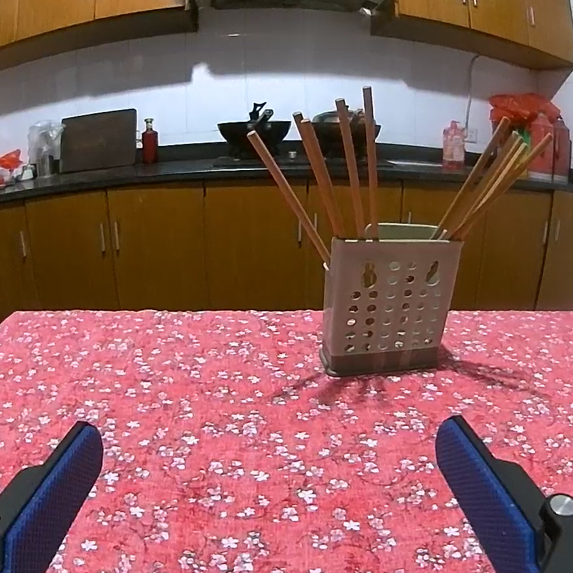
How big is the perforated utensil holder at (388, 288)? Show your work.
Real size ≈ 15.6 cm
Edge pixels: (387, 372), (395, 224)
Apparent size = √((395 - 387)² + (372 - 224)²) = 148 px
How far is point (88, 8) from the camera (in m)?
1.247
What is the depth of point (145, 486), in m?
0.261
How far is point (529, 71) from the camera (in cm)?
174.3
